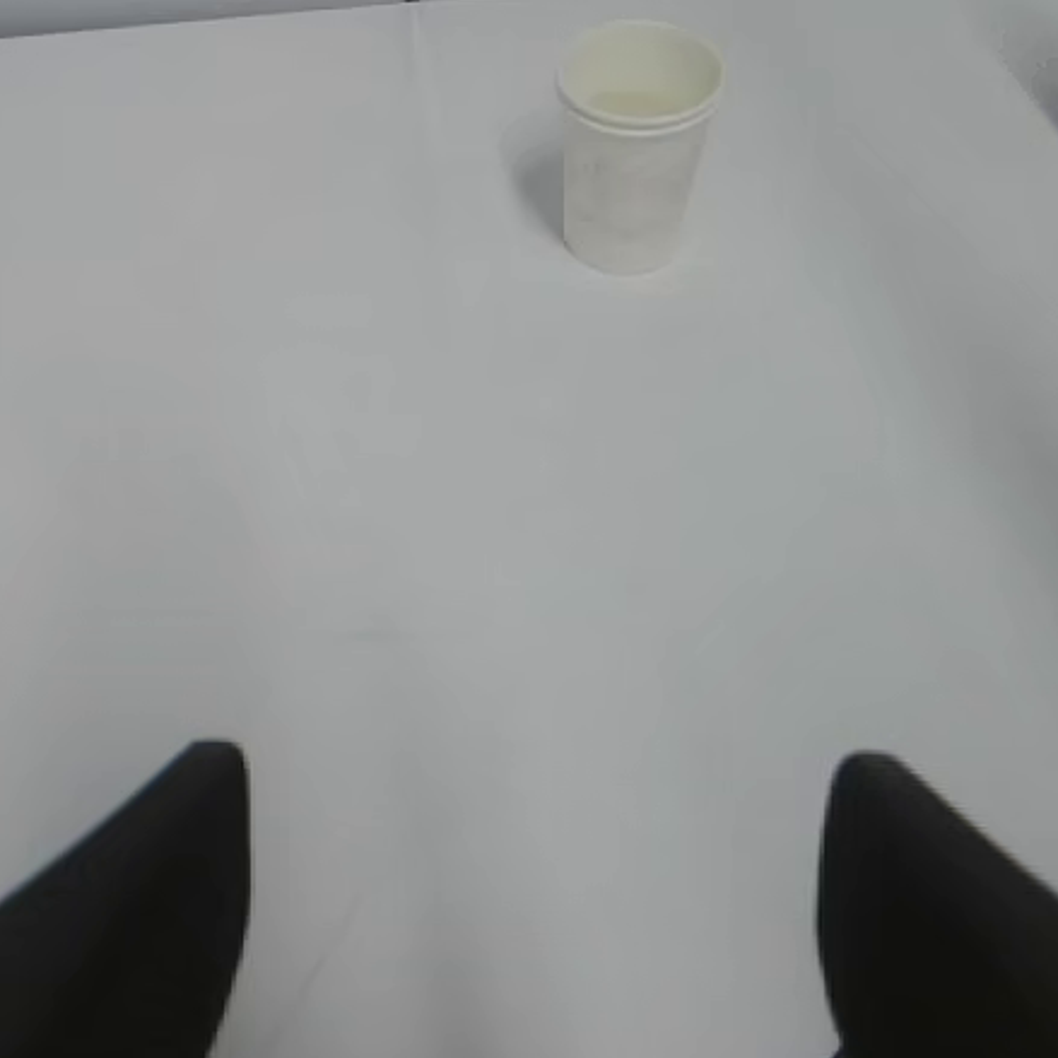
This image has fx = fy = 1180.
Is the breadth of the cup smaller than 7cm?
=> yes
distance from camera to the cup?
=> 52.2cm
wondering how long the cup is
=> 10.5cm
